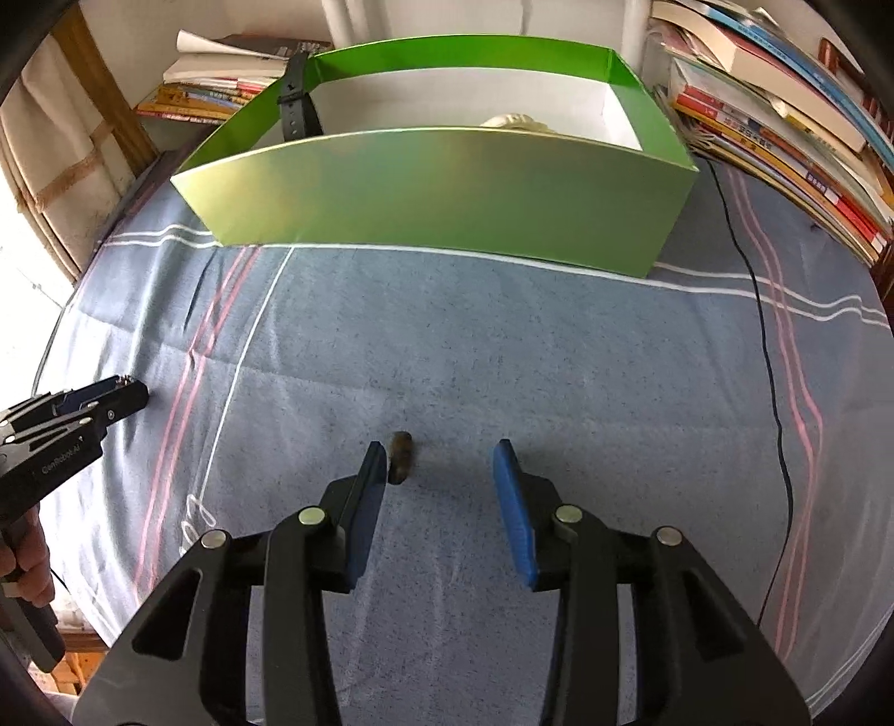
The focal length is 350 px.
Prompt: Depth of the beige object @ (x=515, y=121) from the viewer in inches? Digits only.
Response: 6.3

